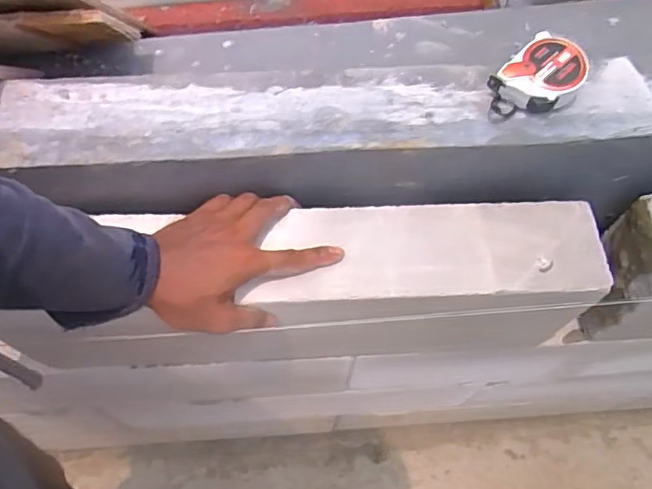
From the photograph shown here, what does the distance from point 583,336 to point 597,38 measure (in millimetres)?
359

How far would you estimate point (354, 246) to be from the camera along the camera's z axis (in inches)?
21.37

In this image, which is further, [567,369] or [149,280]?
[567,369]

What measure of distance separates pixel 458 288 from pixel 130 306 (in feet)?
0.950

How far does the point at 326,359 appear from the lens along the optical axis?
705 mm

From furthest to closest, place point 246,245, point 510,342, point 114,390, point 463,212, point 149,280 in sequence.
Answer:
point 114,390
point 510,342
point 463,212
point 246,245
point 149,280

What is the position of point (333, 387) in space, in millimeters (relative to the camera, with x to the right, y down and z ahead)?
(11, 211, 831)

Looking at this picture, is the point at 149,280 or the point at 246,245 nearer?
the point at 149,280

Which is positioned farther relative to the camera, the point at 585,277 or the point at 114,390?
the point at 114,390

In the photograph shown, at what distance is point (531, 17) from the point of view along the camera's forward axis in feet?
2.108

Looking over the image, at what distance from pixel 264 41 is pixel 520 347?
1.592 feet

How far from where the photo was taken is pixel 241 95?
0.541 meters

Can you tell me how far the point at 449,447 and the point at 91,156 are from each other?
1.045 meters

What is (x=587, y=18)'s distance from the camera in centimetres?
63.9

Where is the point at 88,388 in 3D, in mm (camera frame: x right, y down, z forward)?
(-320, 194, 760)

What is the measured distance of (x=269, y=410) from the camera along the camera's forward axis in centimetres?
96.7

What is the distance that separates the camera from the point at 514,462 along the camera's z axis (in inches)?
49.31

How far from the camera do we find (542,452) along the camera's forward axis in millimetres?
1264

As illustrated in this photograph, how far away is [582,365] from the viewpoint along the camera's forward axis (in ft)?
2.737

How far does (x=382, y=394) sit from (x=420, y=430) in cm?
40.4

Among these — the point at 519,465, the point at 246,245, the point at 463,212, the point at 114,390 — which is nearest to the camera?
the point at 246,245

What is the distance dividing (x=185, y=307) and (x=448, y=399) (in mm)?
635

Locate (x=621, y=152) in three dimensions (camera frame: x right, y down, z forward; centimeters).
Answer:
(28.9, -9.0, 55.2)
